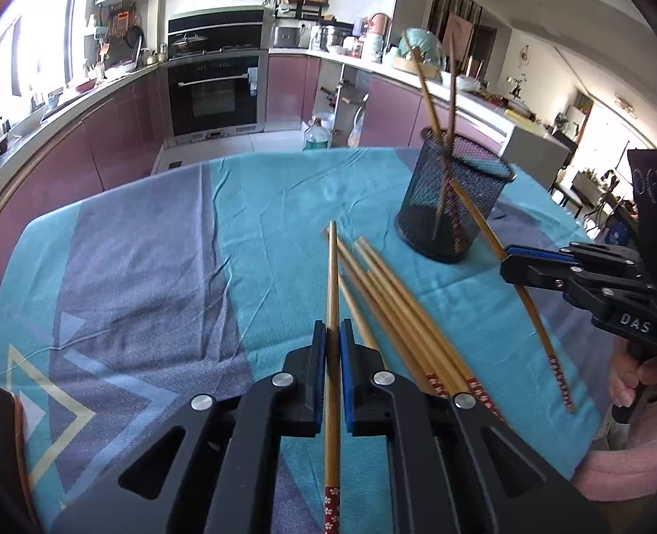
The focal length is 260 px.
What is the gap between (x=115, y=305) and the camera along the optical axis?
141 mm

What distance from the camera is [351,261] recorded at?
0.197 metres

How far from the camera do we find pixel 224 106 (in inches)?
67.35

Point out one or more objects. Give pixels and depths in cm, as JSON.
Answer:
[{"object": "tablecloth", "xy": [149, 259], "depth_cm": 17.2}]

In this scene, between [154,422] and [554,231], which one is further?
[554,231]

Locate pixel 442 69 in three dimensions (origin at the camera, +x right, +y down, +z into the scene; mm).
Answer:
(693, -1193, 1147)

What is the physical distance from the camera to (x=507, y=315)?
182 mm

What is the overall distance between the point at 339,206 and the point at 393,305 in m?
0.113

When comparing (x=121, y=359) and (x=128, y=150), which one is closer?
(x=121, y=359)

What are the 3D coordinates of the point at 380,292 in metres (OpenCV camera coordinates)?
(0.036, 0.018, 0.181)

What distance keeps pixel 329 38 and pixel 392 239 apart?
78.06 inches

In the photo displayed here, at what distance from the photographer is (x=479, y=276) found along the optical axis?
0.208 m

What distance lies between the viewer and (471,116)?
631mm

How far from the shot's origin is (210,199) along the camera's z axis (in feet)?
0.731

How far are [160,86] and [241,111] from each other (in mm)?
742

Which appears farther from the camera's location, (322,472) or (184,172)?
(184,172)

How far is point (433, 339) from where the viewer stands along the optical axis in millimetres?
159

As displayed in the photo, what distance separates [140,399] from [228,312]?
0.266 ft
